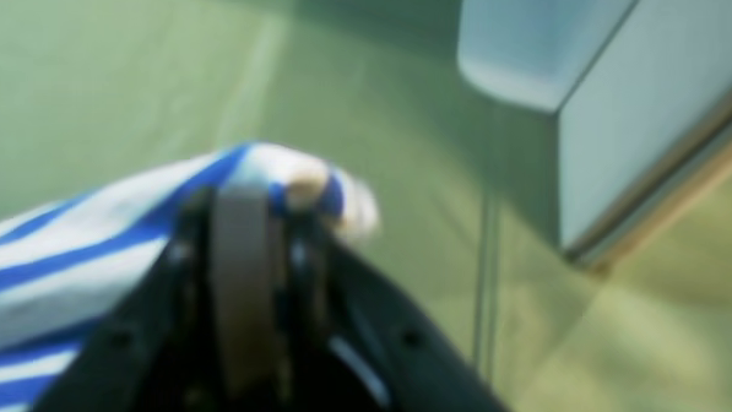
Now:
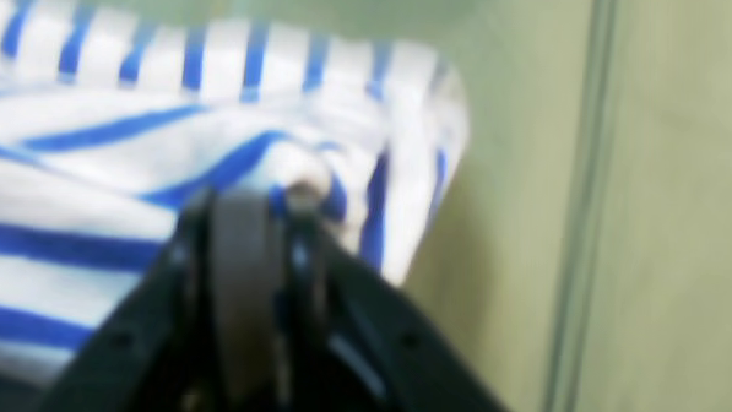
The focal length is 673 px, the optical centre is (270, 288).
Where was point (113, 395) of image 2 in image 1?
on the gripper
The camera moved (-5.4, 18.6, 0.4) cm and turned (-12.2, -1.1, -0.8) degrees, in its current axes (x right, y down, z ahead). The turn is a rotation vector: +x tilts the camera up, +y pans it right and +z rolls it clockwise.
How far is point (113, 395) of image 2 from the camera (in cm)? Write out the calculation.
In image 1: it moves with the camera, so can't triangulate
Depth ~ 7.5 cm
